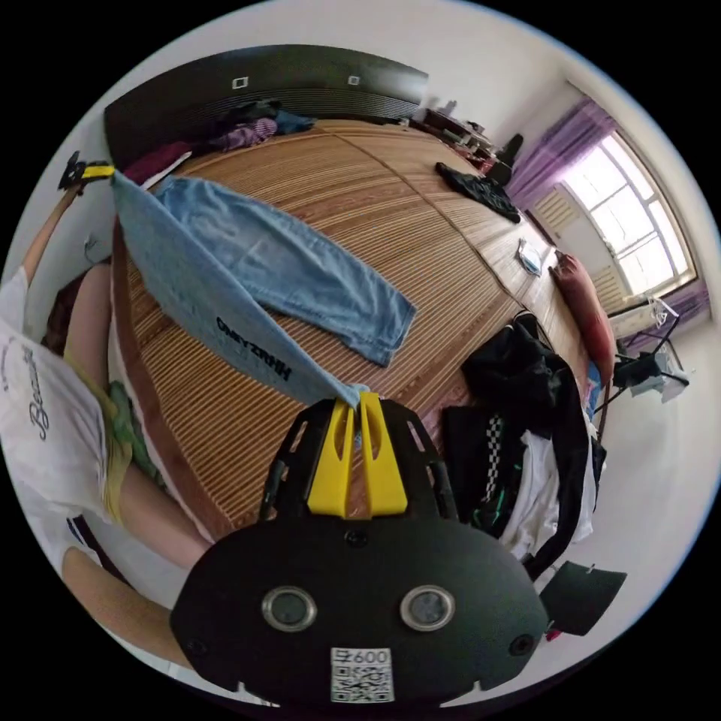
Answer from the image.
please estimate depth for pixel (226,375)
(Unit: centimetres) It's about 42.1cm away.
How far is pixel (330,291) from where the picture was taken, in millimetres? Close to 517mm.
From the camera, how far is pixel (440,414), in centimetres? Depth: 50.1cm.
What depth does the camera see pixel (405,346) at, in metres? Close to 0.541m.
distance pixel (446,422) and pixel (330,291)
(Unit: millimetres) The distance is about 441mm.
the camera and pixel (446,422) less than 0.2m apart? No
